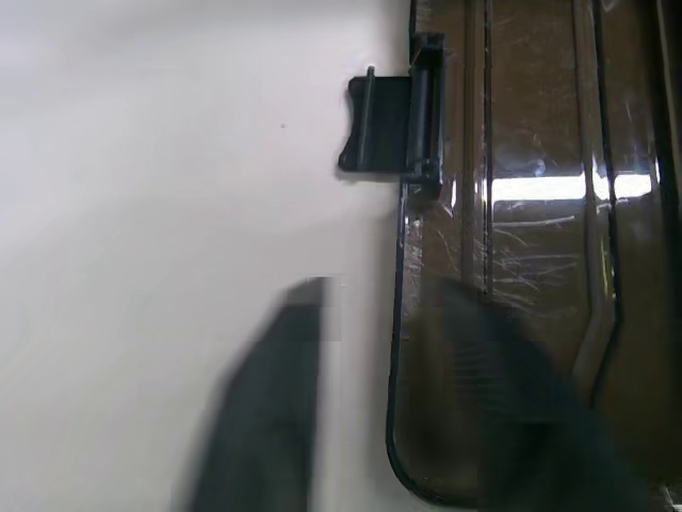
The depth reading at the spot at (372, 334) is 11.5 centimeters.
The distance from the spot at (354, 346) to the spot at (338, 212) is 4.1 centimeters.
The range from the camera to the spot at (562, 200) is 11.1 centimeters.
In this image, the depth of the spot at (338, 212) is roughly 12.9 centimeters.
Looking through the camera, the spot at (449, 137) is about 11.4 centimeters away.
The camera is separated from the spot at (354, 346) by 11.5 centimeters.
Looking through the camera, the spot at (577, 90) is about 11.5 centimeters away.
